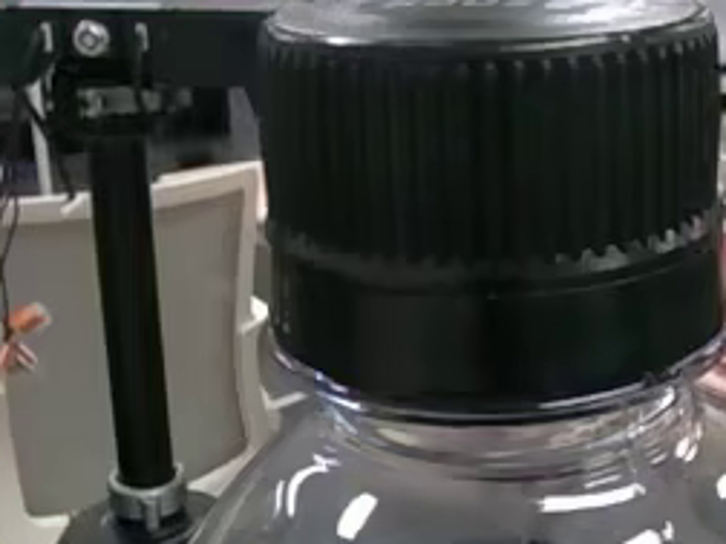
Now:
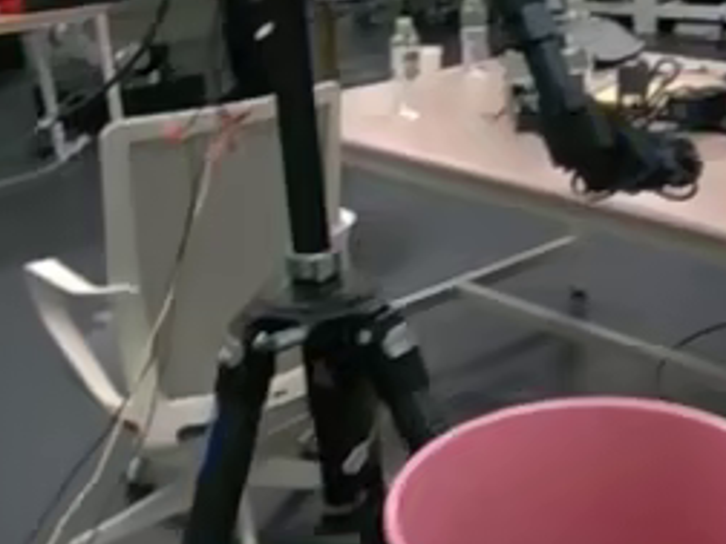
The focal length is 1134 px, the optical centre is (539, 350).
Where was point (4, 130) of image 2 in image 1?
out of view
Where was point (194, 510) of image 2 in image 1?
out of view
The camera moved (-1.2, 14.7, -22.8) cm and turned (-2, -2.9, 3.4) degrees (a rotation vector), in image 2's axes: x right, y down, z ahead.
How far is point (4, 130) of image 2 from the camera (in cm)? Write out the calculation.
Match in image 1: out of view, so can't triangulate
Depth by eye ≈ 562.2 cm
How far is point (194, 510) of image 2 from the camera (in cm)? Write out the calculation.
Match in image 1: out of view, so can't triangulate
Depth by eye ≈ 92.4 cm
